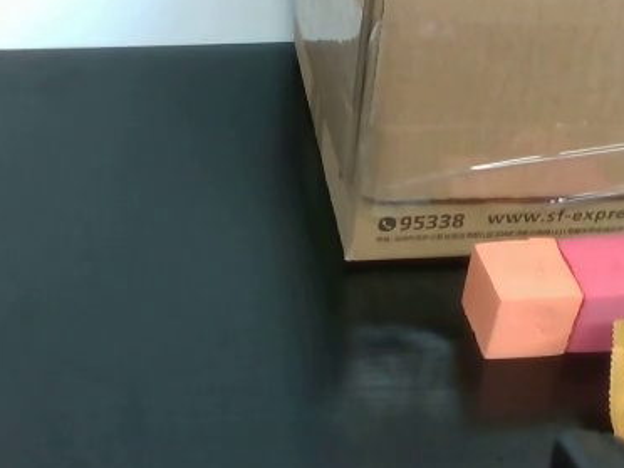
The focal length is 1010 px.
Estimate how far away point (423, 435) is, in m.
0.40
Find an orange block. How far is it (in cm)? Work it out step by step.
Position in the image: (524, 294)
Endpoints: (463, 302), (580, 295)
Size in pixels = sqrt((580 - 463)**2 + (302 - 295)**2) = 117 px
True size ~ 5.1 cm
Depth = focal length * true size / size in pixels = 1010 * 5.1 / 117 = 44.0 cm
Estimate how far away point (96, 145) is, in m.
0.55
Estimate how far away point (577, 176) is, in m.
0.45
